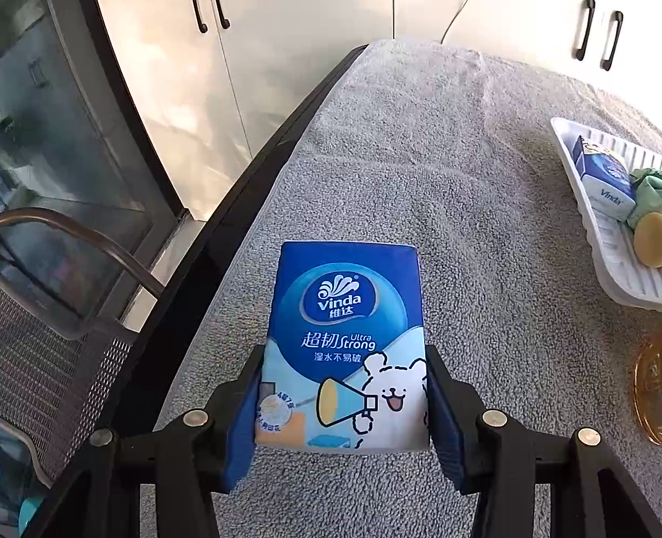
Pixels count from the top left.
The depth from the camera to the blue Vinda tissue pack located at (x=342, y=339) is 4.0 inches.
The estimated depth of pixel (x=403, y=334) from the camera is 4.0 inches.
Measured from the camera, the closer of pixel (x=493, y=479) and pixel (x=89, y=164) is pixel (x=493, y=479).
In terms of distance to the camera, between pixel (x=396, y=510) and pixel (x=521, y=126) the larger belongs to pixel (x=521, y=126).
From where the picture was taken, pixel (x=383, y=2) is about 17.6 inches away.
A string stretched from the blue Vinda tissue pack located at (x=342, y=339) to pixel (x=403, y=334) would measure 0.8 inches.
